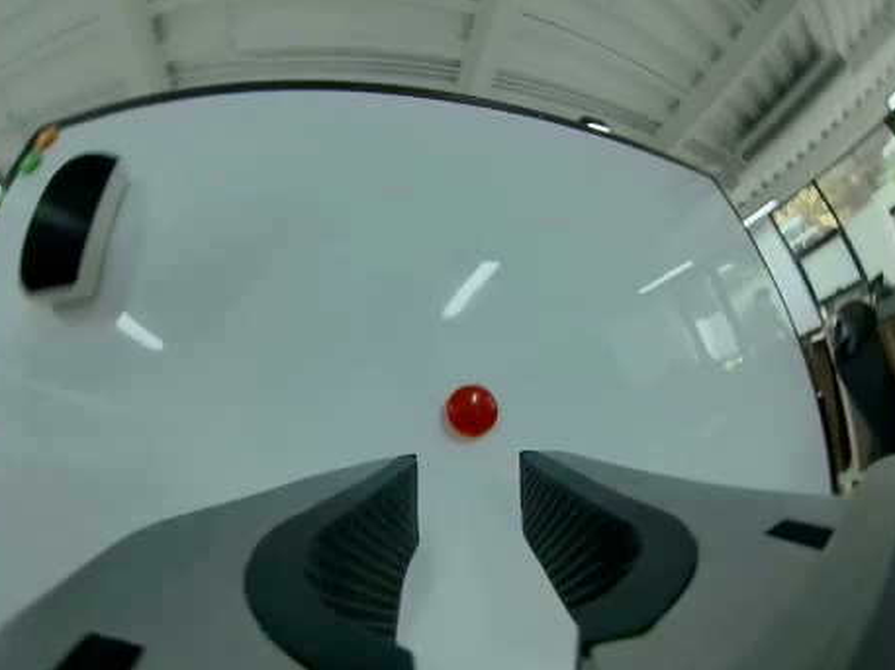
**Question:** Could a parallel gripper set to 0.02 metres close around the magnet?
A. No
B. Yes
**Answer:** A. No

